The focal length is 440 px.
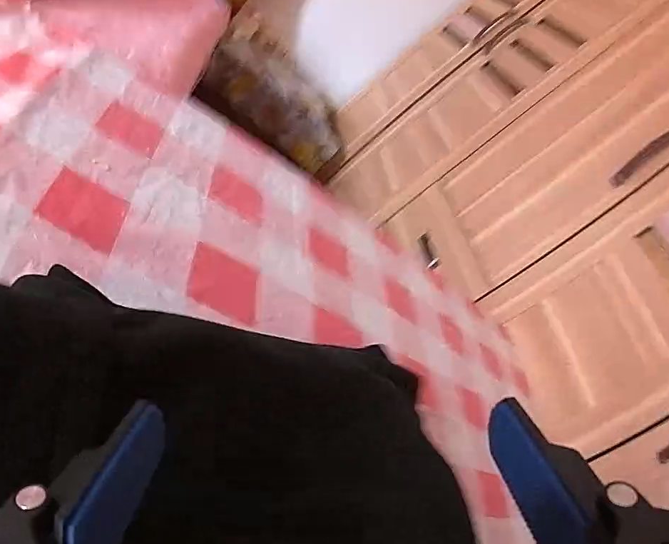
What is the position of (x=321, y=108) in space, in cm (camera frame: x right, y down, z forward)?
(-4.8, -62.4, 160.5)

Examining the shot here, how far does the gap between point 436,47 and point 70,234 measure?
1605 millimetres

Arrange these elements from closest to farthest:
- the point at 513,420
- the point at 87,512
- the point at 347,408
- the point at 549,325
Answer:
the point at 87,512, the point at 513,420, the point at 347,408, the point at 549,325

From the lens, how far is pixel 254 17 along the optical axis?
4.884 ft

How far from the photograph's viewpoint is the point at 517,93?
1069 mm

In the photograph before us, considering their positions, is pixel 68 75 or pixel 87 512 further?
pixel 68 75

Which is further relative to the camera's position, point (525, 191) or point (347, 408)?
point (525, 191)

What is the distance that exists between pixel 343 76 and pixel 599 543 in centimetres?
192.2

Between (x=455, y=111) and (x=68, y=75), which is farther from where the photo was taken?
(x=455, y=111)

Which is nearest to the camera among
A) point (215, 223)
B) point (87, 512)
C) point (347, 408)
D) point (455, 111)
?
point (87, 512)

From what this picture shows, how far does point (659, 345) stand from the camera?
1.855ft

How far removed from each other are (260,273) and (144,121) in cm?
16.6

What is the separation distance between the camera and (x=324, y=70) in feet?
5.70

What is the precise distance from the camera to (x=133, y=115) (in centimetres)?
32.8

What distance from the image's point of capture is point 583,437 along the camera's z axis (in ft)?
1.96

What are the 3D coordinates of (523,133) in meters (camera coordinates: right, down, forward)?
(0.468, -0.346, 0.993)

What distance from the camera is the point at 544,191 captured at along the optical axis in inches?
34.45

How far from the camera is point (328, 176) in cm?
162.7

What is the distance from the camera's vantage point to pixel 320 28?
1596mm

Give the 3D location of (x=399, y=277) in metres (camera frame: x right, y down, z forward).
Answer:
(0.077, 0.006, 0.527)

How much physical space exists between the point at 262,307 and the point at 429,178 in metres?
0.98

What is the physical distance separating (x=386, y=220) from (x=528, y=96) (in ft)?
1.76

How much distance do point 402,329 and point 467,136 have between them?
0.87 metres
